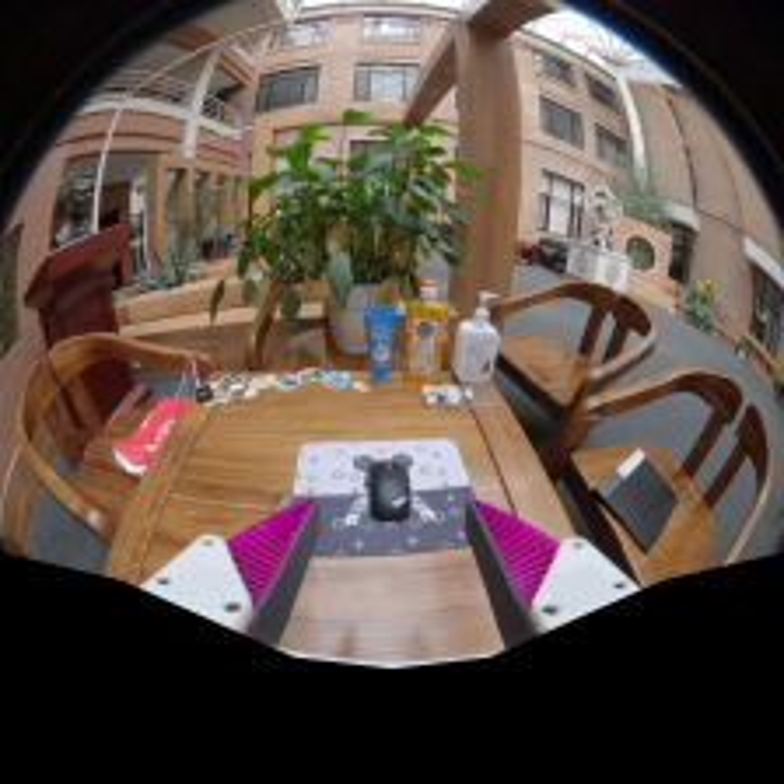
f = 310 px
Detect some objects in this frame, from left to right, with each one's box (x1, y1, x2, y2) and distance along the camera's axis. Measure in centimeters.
1. red bag: [112, 399, 189, 476], 70.1 cm
2. gray mouse pad: [294, 438, 472, 556], 43.9 cm
3. small sticker: [322, 371, 350, 388], 66.1 cm
4. blue tube: [364, 308, 396, 385], 59.3 cm
5. black computer mouse: [368, 462, 410, 522], 38.3 cm
6. orange liquid bottle: [402, 280, 448, 385], 57.3 cm
7. white pump bottle: [452, 290, 500, 385], 60.7 cm
8. wooden chair: [490, 284, 658, 420], 105.9 cm

